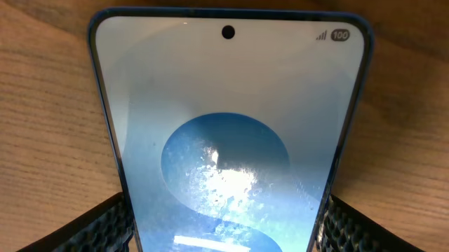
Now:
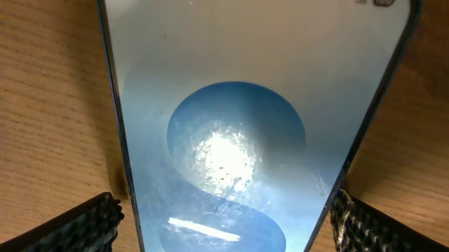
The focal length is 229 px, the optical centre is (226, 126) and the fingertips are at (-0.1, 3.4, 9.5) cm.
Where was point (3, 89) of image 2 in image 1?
[13, 145]
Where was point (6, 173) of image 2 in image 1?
[16, 217]
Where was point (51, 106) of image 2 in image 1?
[55, 156]
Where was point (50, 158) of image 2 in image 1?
[55, 201]
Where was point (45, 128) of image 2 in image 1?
[50, 175]
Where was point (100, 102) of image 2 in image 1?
[98, 149]
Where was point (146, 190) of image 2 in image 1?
[146, 216]
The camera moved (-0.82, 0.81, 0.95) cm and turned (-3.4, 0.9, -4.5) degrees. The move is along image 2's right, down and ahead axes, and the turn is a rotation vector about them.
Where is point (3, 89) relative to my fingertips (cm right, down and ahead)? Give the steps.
Same point in image 1: (13, 145)
Lens distortion: small
Corrected for the turn = (13, 145) rotated by (3.4, -0.9, 4.5) degrees = (6, 114)
Parallax in y = 114 − 89 = 25 px
Pixels from centre = 114 − 126 = -12 px
Depth = (focal length × move down − pixels from centre × move ahead) ÷ parallax = (229 × 0.81 − (-12) × 0.95) ÷ 25 = (185.49 − (-11.4)) ÷ 25 = 196.89 ÷ 25 = 7.9 cm
Right of the camera ≈ -7.9 cm
Down from the camera ≈ -1.3 cm
Offset = (right, down, depth) − fingertips = (-7.9, -1.3, 7.9) − (-0.1, 3.4, 9.5) = (-7.8, -4.7, -1.6) cm
Is that point where the fingertips would close? no
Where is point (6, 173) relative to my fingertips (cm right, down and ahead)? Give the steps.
Same point in image 1: (16, 217)
Lens distortion: small
Corrected for the turn = (16, 217) rotated by (3.4, -0.9, 4.5) degrees = (8, 186)
Parallax in y = 186 − 173 = 13 px
Pixels from centre = 186 − 126 = 60 px
Depth = (focal length × move down − pixels from centre × move ahead) ÷ parallax = (229 × 0.81 − 60 × 0.95) ÷ 13 = (185.49 − 57) ÷ 13 = 128.49 ÷ 13 = 9.9 cm
Right of the camera ≈ -9.6 cm
Down from the camera ≈ 2.1 cm
Offset = (right, down, depth) − fingertips = (-9.6, 2.1, 9.9) − (-0.1, 3.4, 9.5) = (-9.5, -1.3, 0.4) cm
Is that point where the fingertips would close? no
